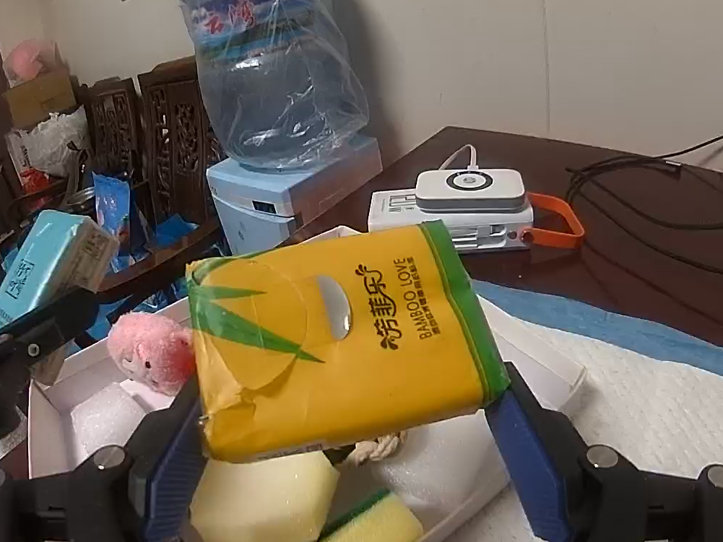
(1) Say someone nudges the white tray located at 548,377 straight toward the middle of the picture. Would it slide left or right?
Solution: left
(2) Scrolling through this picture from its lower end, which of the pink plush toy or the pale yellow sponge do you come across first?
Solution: the pale yellow sponge
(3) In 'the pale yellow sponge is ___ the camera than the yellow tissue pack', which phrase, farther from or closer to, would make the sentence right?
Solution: farther from
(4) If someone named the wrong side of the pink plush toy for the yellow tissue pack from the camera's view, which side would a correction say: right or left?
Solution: right
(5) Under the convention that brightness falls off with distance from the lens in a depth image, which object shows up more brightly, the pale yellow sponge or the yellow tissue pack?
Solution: the yellow tissue pack
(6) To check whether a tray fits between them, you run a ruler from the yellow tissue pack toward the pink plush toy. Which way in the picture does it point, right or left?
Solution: left
